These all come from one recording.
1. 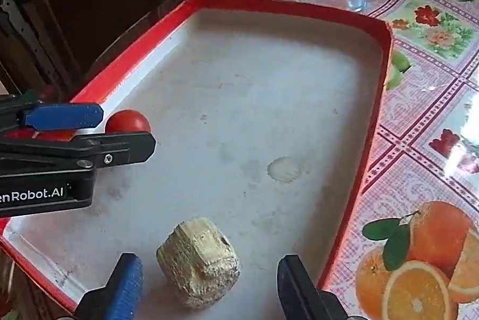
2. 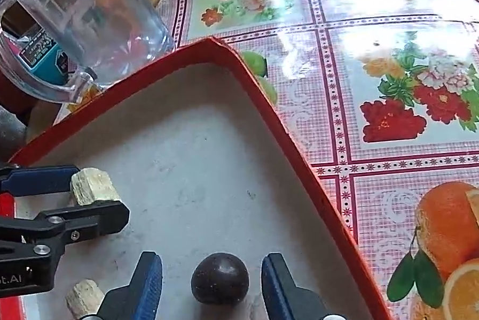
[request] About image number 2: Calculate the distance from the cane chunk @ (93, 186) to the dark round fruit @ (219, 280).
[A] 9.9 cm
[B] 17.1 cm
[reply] [A] 9.9 cm
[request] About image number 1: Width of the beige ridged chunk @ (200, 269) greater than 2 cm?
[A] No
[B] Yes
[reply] [B] Yes
